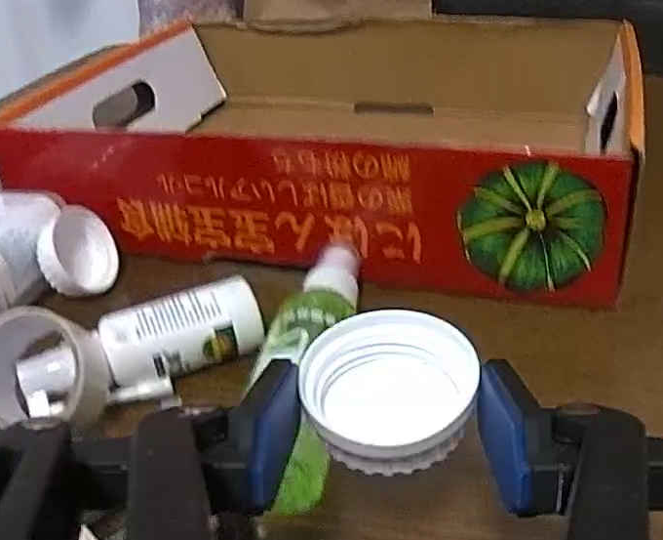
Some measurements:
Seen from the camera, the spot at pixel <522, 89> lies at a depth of 47.2 cm.
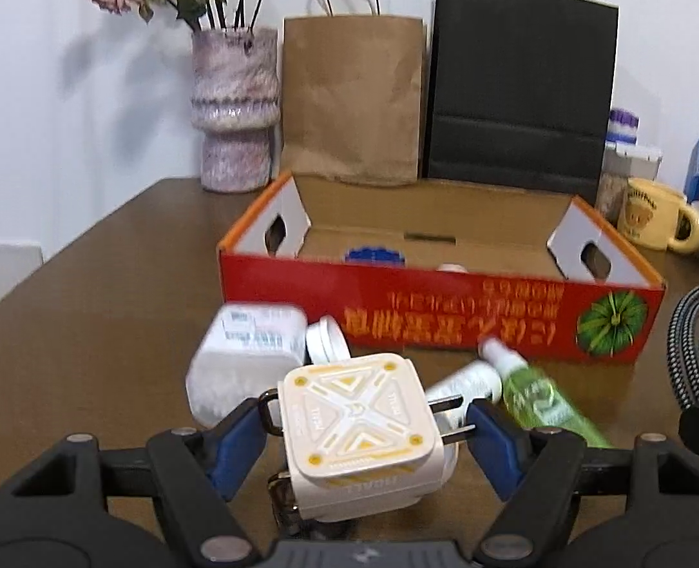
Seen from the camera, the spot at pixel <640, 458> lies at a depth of 8.0 cm.
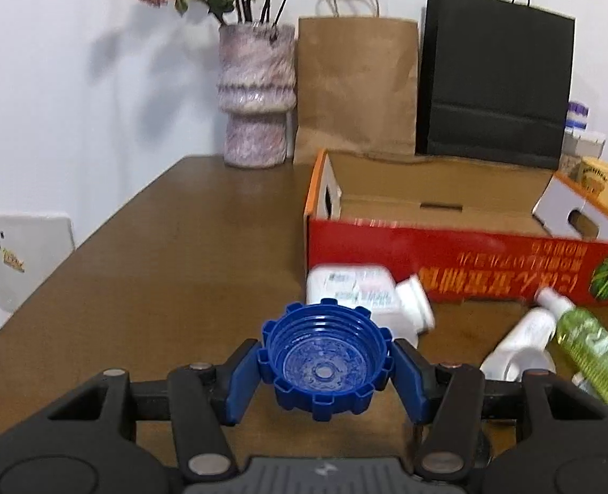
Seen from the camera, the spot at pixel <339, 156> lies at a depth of 49.5 cm.
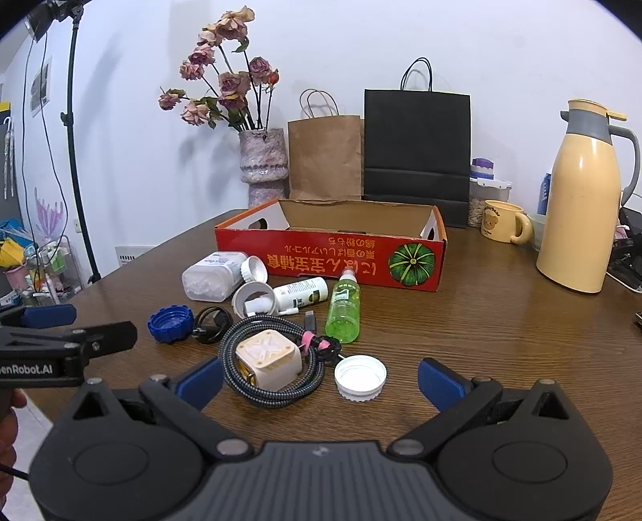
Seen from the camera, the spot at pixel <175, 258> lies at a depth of 52.7 cm.
